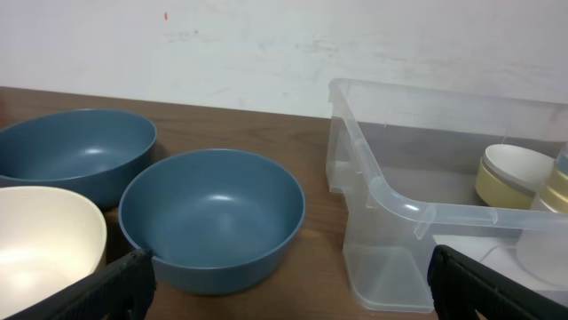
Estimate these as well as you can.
- the blue bowl located at [211, 209] vs the white bowl located at [519, 165] gripper proximity: the blue bowl
